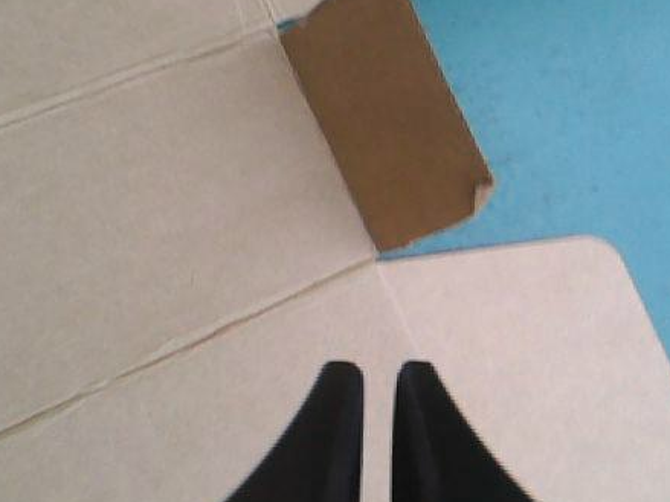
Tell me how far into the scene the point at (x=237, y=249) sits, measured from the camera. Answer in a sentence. Its depth is about 28.0 centimetres.
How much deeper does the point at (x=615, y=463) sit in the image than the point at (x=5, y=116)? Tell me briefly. Estimated 4.9 centimetres.
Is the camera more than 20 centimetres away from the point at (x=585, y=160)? yes
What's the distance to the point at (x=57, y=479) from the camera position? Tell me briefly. Looks like 26.9 centimetres.
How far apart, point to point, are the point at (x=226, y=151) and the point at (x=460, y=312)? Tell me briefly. Just about 11.0 centimetres.
